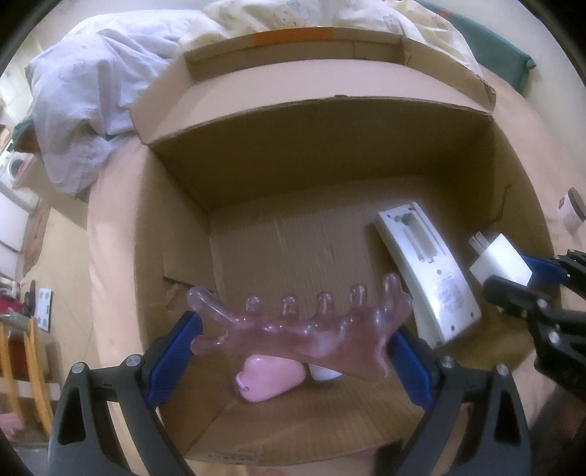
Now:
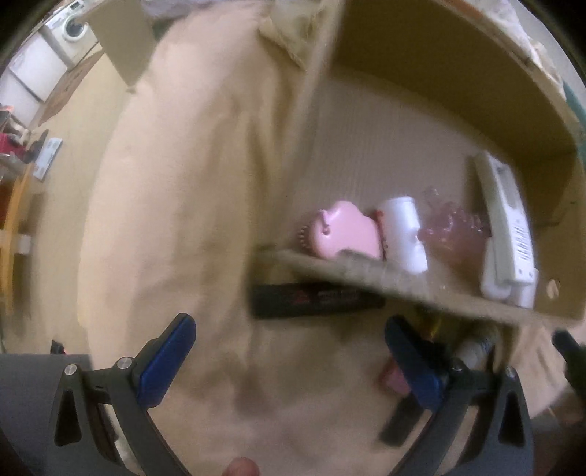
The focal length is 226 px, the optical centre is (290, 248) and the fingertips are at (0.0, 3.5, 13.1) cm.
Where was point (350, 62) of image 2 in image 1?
[225, 202]
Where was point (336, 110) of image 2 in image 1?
[225, 267]
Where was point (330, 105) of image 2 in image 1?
[221, 263]
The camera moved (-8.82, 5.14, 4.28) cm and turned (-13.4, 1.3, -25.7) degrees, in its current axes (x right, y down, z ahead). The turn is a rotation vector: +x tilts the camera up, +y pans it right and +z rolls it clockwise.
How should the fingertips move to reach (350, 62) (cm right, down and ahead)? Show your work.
In image 1: (225, 202)
Lens distortion: too large to triangulate
Depth by eye ~ 13.8 cm
Right of the camera ~ 5.1 cm
Down from the camera ~ -15.9 cm
From the fingertips = (right, down, depth) - fingertips = (5.1, -15.9, 13.8) - (0.0, 3.5, 13.1) = (5.1, -19.4, 0.7) cm
Between the fingers? no
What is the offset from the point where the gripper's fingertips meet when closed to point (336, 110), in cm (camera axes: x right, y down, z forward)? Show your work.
In image 1: (225, 267)
Lens distortion: too large to triangulate
Depth by eye ~ 14.8 cm
Right of the camera ~ 3.5 cm
Down from the camera ~ -10.7 cm
From the fingertips = (right, down, depth) - fingertips = (3.5, -10.7, 14.8) - (0.0, 3.5, 13.1) = (3.5, -14.2, 1.7) cm
Between the fingers? no
